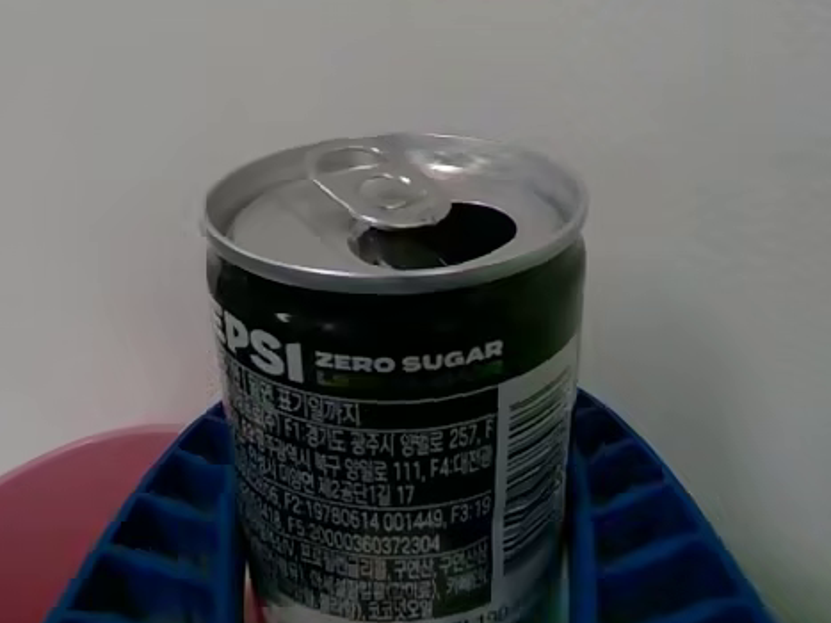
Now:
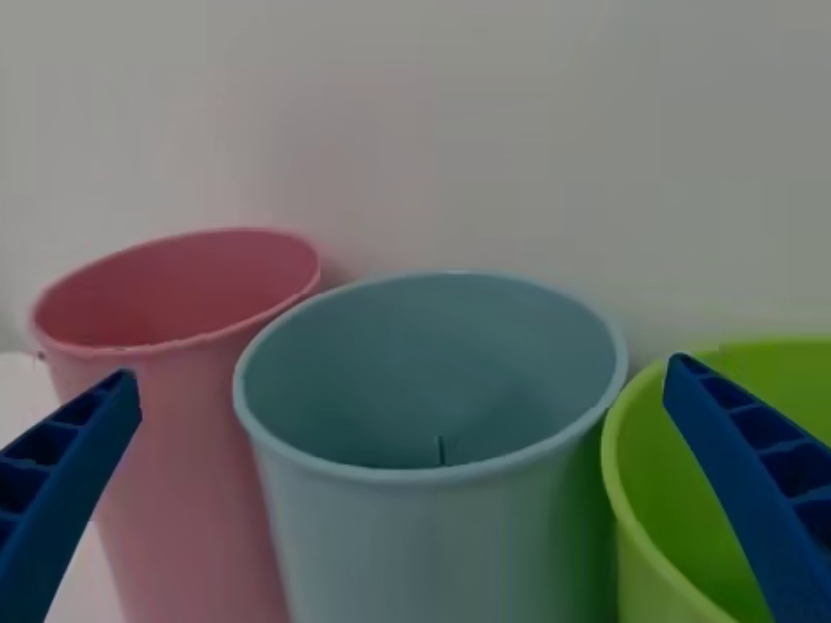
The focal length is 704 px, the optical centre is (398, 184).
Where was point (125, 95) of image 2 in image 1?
out of view
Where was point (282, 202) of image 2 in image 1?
[197, 377]
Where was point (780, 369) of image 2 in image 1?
out of view
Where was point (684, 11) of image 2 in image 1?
out of view
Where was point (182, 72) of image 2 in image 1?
[15, 204]
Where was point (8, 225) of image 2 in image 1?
out of view
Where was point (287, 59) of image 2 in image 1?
[158, 182]
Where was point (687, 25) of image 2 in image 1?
out of view
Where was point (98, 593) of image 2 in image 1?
out of view
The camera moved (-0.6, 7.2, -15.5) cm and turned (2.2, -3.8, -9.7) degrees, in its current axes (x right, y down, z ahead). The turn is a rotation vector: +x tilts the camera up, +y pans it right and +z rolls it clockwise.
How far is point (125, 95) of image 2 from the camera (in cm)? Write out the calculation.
In image 1: out of view, so can't triangulate
Estimated depth ≈ 53.8 cm
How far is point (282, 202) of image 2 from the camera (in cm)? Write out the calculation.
In image 1: (197, 377)
Lens distortion: small
Corrected for the turn = (197, 377) rotated by (-2.2, 3.8, 9.7) degrees = (213, 370)
Shift in y = 370 - 202 = 168 px
Pixels from centre = 370 - 184 = 186 px
Depth = (focal length × move down - pixels from centre × move ahead) / shift = (704 × 7.2 - 186 × (-15.5)) / 168 = (5068.8 - (-2883)) / 168 = 7951.8 / 168 = 47.3 cm
